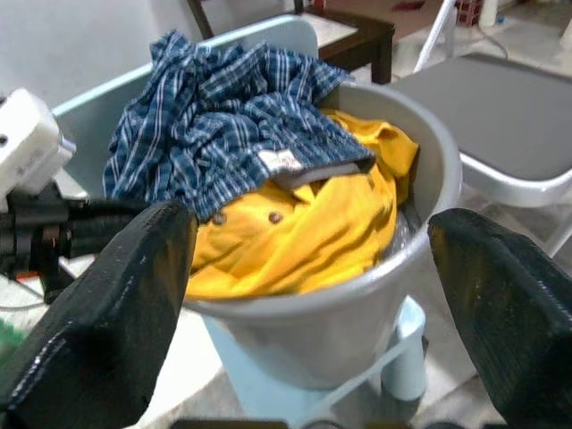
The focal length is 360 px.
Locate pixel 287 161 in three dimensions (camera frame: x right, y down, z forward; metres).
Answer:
(0.001, -0.043, 0.308)

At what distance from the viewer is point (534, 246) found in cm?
7.6

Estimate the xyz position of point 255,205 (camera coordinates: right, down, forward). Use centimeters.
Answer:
(-2.5, -0.5, 28.6)

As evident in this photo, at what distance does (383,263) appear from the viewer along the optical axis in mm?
236

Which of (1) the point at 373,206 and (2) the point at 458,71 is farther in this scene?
(2) the point at 458,71

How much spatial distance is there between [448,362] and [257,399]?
472 millimetres

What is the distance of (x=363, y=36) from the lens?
91.5 centimetres

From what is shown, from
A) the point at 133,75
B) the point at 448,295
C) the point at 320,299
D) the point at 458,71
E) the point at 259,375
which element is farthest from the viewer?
the point at 458,71

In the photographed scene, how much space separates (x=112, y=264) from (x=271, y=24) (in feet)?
1.568

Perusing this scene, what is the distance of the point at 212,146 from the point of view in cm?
32.1

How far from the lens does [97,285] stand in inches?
2.48

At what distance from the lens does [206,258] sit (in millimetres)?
262

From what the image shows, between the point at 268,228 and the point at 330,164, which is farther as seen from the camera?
the point at 330,164

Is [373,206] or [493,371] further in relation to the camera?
[373,206]

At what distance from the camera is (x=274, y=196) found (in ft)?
0.976

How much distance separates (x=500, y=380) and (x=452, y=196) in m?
0.213

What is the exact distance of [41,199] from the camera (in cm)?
21.4

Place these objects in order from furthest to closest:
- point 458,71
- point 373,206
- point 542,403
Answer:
point 458,71, point 373,206, point 542,403

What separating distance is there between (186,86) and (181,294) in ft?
1.052

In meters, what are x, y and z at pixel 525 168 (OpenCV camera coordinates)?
(0.337, -0.061, 0.508)

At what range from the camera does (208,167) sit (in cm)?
31.3

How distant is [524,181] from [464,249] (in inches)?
19.49
